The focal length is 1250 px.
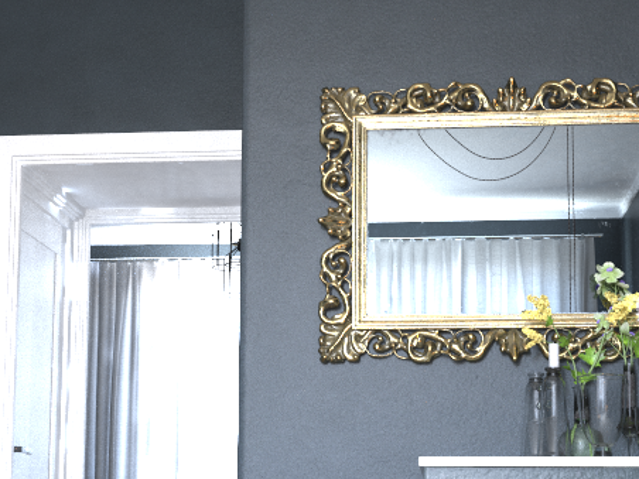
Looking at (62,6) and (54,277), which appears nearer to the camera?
(62,6)

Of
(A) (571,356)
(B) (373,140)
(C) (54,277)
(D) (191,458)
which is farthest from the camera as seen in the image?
(D) (191,458)

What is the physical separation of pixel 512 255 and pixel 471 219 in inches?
5.8

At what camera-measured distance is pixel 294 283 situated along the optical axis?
3.47 metres

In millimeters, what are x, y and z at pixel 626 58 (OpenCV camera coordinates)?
(842, -491, 3515)

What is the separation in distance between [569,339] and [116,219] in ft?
9.67

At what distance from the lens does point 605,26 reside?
3543mm

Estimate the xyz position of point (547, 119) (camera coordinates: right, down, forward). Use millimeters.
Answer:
(620, -323, 3467)

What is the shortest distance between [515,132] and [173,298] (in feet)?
20.3

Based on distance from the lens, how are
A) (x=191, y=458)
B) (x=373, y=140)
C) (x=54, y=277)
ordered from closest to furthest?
(x=373, y=140), (x=54, y=277), (x=191, y=458)

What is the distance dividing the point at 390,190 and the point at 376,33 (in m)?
0.46

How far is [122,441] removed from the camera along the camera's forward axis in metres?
9.19

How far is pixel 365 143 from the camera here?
11.5 feet

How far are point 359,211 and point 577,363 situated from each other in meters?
0.72

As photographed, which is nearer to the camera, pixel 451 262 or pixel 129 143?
pixel 451 262

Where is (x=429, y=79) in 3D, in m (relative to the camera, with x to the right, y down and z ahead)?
(0.30, -0.44, 3.56)

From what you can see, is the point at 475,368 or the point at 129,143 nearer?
the point at 475,368

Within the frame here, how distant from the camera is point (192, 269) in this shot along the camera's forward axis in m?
9.35

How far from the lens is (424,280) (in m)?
3.41

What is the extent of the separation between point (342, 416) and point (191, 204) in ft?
7.96

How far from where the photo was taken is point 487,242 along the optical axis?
3.42 metres

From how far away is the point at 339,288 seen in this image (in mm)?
3413

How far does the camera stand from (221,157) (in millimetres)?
4757
